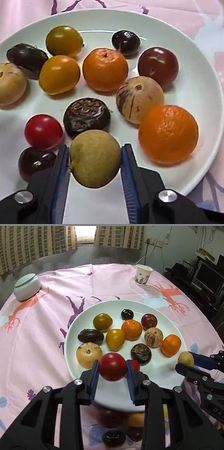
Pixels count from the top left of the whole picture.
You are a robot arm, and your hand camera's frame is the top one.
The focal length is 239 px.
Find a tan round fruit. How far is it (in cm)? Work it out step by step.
Position in the image: (95, 158)
Endpoints: (95, 129), (95, 188)
Apparent size = 188 - 129 = 59 px
True size: about 2.9 cm
Distance = focal length * true size / apparent size = 239 * 2.9 / 59 = 11.7 cm
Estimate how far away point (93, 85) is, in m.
0.234
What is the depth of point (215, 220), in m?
0.066
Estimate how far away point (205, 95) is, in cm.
20.7
